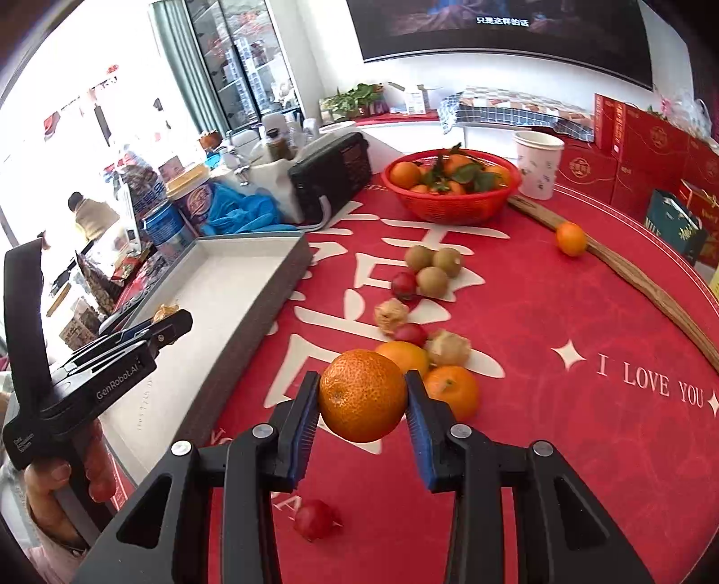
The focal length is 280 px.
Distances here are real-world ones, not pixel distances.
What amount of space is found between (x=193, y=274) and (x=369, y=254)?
0.26 meters

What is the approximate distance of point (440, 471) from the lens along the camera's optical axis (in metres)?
0.06

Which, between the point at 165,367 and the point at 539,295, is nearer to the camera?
the point at 539,295

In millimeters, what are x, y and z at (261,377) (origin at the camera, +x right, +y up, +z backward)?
(-82, -57, -211)

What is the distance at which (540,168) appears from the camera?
26.3cm

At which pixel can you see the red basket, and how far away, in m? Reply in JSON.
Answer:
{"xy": [450, 205], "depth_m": 0.251}

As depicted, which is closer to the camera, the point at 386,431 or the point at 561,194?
the point at 386,431

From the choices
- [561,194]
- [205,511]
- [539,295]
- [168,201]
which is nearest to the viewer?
[205,511]

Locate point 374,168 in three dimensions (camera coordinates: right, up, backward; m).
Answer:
(0.021, 0.237, -0.432)

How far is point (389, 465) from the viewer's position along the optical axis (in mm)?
147

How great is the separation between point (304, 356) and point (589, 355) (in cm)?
22.5

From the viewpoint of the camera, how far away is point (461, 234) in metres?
0.28

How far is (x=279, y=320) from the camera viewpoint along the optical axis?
25.1cm

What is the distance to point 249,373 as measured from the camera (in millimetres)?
216

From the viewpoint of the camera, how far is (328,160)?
0.32 m

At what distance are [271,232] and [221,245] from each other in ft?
0.34

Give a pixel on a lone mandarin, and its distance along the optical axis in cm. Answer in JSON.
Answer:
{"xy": [571, 239], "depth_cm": 20.4}

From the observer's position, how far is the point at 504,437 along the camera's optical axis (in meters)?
0.14

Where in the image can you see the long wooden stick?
[638, 279]

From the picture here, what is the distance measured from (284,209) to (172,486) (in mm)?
354
